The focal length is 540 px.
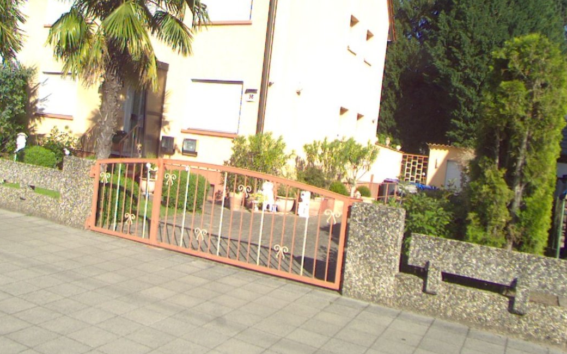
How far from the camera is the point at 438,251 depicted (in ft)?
17.6

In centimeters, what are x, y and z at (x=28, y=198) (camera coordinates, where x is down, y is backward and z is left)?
(32, -764, 382)

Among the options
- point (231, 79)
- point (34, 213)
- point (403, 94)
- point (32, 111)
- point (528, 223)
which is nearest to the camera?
point (528, 223)

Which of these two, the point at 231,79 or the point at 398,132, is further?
the point at 398,132

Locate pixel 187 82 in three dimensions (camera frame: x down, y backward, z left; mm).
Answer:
(-2353, -13647, 2489)

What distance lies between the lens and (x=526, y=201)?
5430 millimetres

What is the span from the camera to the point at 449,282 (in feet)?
20.8

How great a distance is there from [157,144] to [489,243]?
10.2 metres

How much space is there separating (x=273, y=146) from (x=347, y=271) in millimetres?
5352

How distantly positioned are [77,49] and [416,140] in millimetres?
33573

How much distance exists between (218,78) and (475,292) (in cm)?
923

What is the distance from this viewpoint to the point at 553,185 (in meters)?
5.64

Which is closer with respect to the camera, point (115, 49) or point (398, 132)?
point (115, 49)

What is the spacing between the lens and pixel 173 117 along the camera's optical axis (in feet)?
45.3

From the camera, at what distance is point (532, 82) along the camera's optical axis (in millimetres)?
5299

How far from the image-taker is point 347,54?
16.5 metres

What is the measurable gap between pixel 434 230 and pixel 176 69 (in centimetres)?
964

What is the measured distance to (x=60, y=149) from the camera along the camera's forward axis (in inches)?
534

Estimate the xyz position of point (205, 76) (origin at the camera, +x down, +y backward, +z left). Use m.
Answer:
(-2.45, -13.38, 1.98)

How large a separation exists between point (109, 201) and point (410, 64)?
109 ft

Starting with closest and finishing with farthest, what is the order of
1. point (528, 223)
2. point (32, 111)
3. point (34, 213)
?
point (528, 223) → point (34, 213) → point (32, 111)

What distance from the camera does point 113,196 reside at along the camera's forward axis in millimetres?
7764
